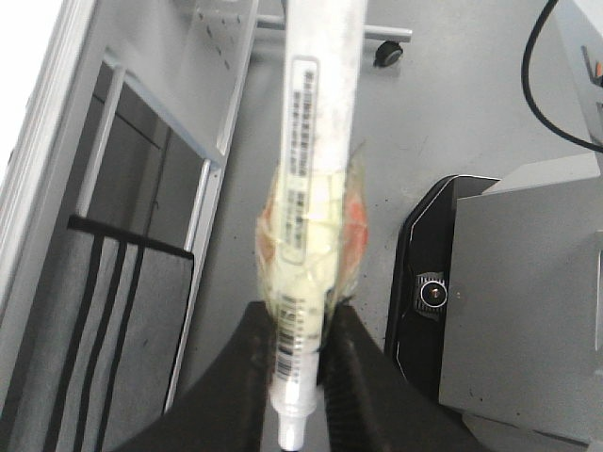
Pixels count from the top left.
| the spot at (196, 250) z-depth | 26.3 in |
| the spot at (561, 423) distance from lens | 20.3 in |
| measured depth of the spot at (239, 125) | 46.2 in |
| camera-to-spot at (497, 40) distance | 45.4 in |
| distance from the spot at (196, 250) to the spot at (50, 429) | 12.3 in |
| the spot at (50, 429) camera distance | 15.1 in |
